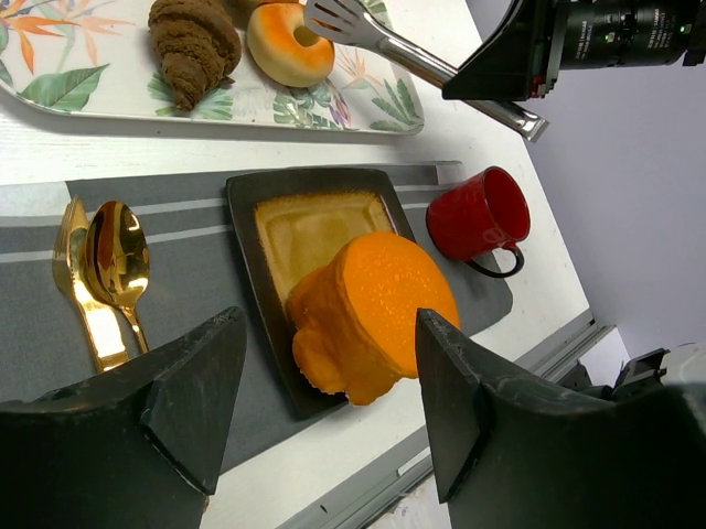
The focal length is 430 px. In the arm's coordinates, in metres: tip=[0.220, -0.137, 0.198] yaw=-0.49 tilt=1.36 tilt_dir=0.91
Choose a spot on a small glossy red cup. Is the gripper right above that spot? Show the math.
Small glossy red cup: at (479, 217)
Where the gripper would land: (159, 383)
Gap right in the picture ≈ 0.272 m
Gap up in the picture ≈ 0.191 m
Picture right, in the arm's axes = (cos(yaw), sin(yaw)) = (cos(-0.49), sin(-0.49)) = (0.882, -0.471)
Picture up, in the arm's axes = (-sin(yaw), cos(yaw)) = (0.471, 0.882)
Move = gap right * picture right + gap up * picture up = 0.272 * (0.882, -0.471) + 0.191 * (0.471, 0.882) = (0.330, 0.040) m
Target = tip + move = (0.220, -0.137) + (0.330, 0.040) = (0.550, -0.097) m
Length of the move = sqrt(0.330^2 + 0.040^2) = 0.332 m
Lined up (within 0.02 m)? 0.332 >= 0.02, so no
